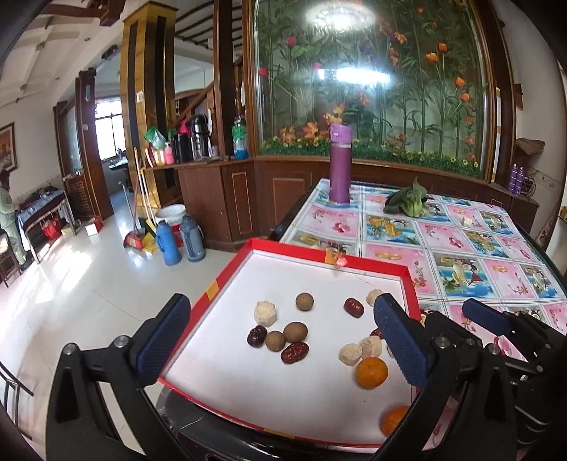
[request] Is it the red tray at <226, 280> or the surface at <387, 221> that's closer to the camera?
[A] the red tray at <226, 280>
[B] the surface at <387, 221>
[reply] [A] the red tray at <226, 280>
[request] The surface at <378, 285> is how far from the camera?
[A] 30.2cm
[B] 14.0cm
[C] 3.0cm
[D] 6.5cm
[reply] [A] 30.2cm
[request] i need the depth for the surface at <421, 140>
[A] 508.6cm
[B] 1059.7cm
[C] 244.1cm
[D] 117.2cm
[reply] [D] 117.2cm
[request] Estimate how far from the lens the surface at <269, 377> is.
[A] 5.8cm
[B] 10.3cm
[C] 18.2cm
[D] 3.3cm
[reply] [C] 18.2cm
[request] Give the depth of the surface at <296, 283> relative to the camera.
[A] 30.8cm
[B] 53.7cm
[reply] [A] 30.8cm
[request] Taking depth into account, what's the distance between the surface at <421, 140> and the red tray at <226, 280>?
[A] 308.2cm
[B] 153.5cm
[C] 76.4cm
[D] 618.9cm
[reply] [B] 153.5cm
